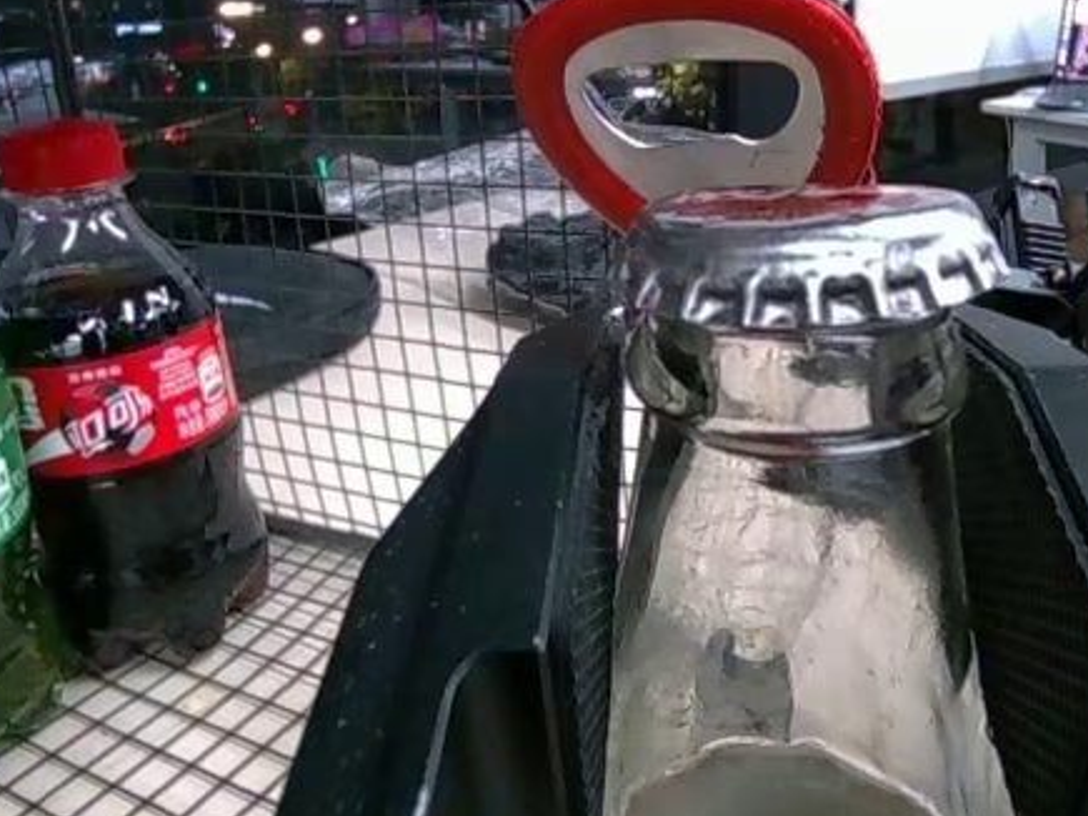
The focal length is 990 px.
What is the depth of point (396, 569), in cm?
6.4
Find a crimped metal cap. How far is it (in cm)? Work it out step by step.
Pixel: (889, 254)
Opposite edges: (623, 262), (998, 254)
Apparent size = √((998 − 623)² + (262 − 254)²) = 375 px
Real size ≈ 2.9 cm
Distance from the camera = focal length × real size / apparent size = 990 × 2.9 / 375 = 7.7 cm
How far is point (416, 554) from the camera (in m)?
0.065
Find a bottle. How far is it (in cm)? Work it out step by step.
Pixel: (103, 329)
Opposite edges: (47, 123), (185, 650)
Apparent size = √((185 − 47)² + (650 − 123)²) = 545 px
Real size ≈ 15.5 cm
Distance from the camera = focal length × real size / apparent size = 990 × 15.5 / 545 = 28.2 cm
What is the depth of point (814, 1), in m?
0.106
